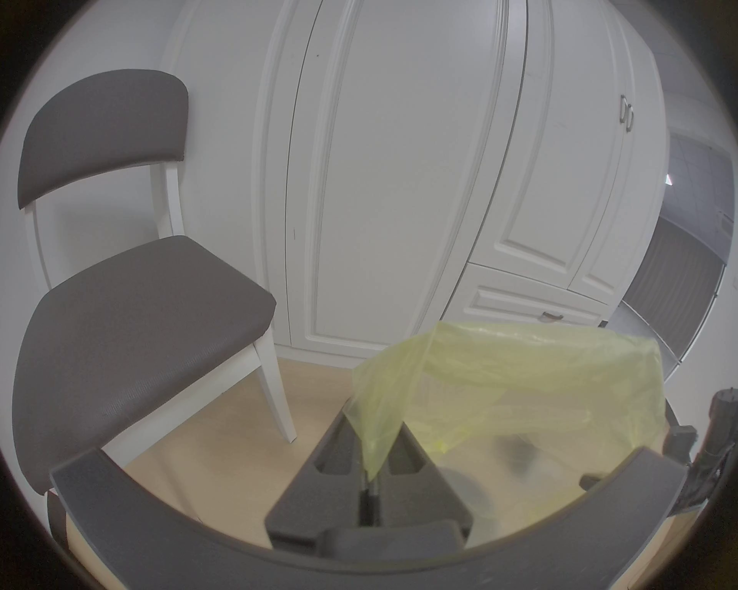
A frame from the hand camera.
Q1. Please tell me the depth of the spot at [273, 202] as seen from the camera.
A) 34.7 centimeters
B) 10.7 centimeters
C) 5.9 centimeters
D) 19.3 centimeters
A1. A) 34.7 centimeters

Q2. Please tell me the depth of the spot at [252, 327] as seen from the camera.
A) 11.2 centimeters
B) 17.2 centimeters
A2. B) 17.2 centimeters

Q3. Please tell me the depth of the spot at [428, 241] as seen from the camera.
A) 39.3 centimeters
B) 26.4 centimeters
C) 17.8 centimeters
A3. A) 39.3 centimeters

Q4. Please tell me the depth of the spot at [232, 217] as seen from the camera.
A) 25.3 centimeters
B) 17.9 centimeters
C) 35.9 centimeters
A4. C) 35.9 centimeters

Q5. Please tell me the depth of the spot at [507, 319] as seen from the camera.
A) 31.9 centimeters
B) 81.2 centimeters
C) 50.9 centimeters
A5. C) 50.9 centimeters

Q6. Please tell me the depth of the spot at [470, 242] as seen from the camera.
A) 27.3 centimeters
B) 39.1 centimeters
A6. B) 39.1 centimeters

